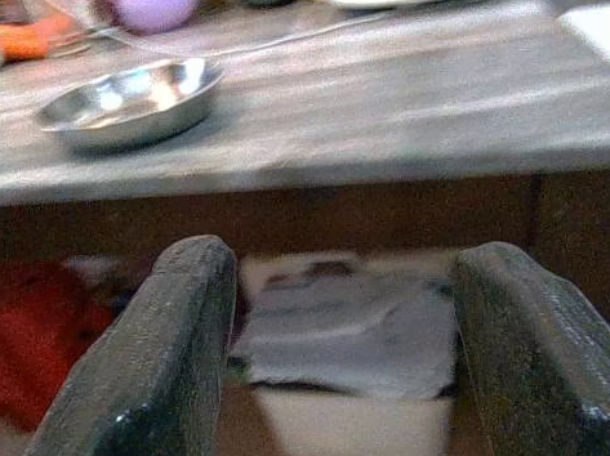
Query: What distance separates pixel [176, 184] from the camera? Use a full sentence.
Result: From where the picture was taken, pixel [176, 184] is about 0.347 m away.
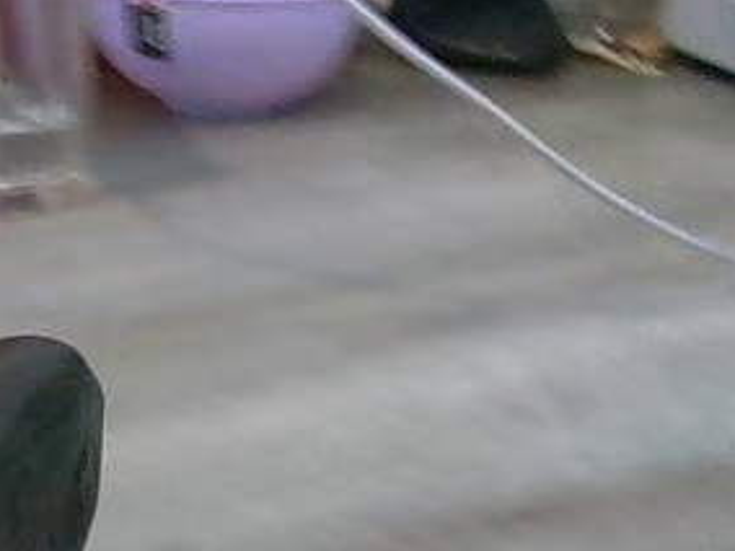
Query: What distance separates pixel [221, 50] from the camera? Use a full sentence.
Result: From where the picture was taken, pixel [221, 50] is about 0.472 m away.
